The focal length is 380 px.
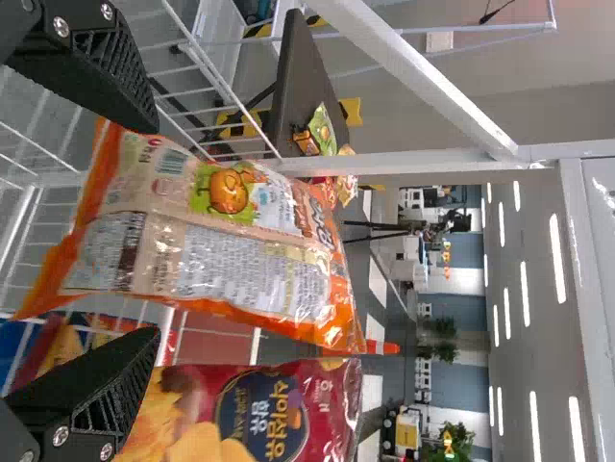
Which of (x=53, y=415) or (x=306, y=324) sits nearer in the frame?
(x=53, y=415)

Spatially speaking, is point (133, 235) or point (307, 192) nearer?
point (133, 235)

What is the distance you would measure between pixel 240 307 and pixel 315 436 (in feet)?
0.354

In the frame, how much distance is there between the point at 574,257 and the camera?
0.259 meters

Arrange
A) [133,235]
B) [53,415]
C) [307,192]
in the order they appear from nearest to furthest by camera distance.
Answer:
[53,415] → [133,235] → [307,192]

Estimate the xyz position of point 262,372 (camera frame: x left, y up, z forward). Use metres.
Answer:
(0.036, -0.106, 0.276)

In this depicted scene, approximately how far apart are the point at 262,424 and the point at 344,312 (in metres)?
0.101

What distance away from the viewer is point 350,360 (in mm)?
311

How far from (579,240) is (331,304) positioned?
0.596ft

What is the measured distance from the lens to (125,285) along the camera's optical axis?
22.5cm

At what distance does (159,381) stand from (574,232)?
30.0 centimetres

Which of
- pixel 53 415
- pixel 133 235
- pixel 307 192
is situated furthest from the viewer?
pixel 307 192

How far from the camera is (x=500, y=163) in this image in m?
0.304

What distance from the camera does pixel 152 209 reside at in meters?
0.247

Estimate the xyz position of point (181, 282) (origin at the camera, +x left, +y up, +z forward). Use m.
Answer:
(0.082, -0.034, 0.238)

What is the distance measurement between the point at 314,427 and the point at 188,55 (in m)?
2.016

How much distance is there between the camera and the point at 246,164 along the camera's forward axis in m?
0.310

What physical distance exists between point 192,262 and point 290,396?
0.390ft

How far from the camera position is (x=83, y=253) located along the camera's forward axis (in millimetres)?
235

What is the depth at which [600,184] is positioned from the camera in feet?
0.892

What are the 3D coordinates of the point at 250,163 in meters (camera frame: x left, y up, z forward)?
(0.051, 0.054, 0.314)

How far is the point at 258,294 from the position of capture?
0.260m
